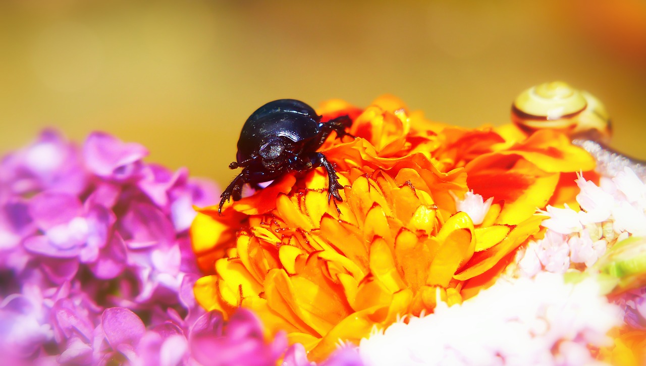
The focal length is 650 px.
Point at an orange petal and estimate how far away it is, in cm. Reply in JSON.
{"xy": [500, 249], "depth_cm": 7.6}
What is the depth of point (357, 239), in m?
0.076
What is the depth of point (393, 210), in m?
0.079
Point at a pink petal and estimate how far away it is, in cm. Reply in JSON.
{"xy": [112, 156], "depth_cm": 9.5}
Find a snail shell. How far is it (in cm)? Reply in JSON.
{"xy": [562, 111], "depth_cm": 10.0}
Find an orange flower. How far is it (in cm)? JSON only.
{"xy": [378, 226], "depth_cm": 7.4}
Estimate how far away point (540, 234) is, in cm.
7.9
